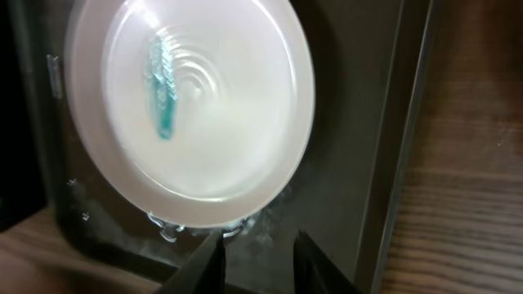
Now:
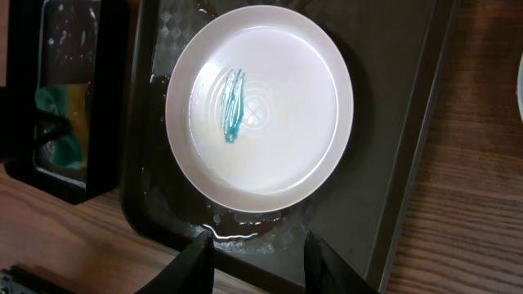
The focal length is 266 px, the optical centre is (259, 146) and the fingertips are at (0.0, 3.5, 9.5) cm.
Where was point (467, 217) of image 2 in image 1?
[473, 208]
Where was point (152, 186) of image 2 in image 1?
[88, 199]
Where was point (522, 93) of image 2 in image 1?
out of view
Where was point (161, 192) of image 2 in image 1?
[101, 204]
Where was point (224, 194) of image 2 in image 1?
[170, 206]
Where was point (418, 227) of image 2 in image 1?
[412, 224]
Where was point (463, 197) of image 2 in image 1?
[469, 182]
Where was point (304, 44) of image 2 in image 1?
out of view
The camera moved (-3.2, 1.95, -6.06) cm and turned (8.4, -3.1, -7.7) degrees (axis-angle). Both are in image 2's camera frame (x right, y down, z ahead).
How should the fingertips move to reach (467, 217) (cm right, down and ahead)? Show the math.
Same point in image 1: (473, 208)
Lens distortion: small
With the camera's turn undone = (473, 208) rotated by (-8.4, 3.1, 7.7) degrees = (497, 288)
Shift in y = 288 − 217 = 71 px
Pixels from centre = 288 − 146 = 142 px
Depth = (focal length × move down − pixels from centre × move ahead) / shift = (266 × 1.95 − 142 × (-6.06)) / 71 = (518.7 − (-860.52)) / 71 = 1379.22 / 71 = 19.4 cm
Right of the camera ≈ 15.4 cm
Down from the camera ≈ 5.3 cm
Offset = (right, down, depth) − fingertips = (15.4, 5.3, 19.4) − (0.0, 3.5, 9.5) = (15.4, 1.8, 9.9) cm
Would the fingertips close on that exact spot? no
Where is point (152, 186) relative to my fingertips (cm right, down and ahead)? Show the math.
Same point in image 1: (88, 199)
Lens distortion: small
With the camera's turn undone = (88, 199) rotated by (-8.4, 3.1, 7.7) degrees = (94, 215)
Shift in x = 94 − 152 = -58 px
Pixels from centre = 94 − 259 = -165 px
Depth = (focal length × move right − pixels from centre × move ahead) / shift = (266 × (-3.2) − (-165) × (-6.06)) / (-58) = (-851.2 − 999.9) / (-58) = -1851.1 / (-58) = 31.9 cm
Right of the camera = (x − centre x) × depth / focal length = (152 − 259) × 31.9 / 266 = -12.8 cm
Down from the camera = (y − centre y) × depth / focal length = (186 − 146) × 31.9 / 266 = 4.8 cm
Offset = (right, down, depth) − fingertips = (-12.8, 4.8, 31.9) − (0.0, 3.5, 9.5) = (-12.8, 1.3, 22.4) cm
Would the fingertips close on that exact spot? no
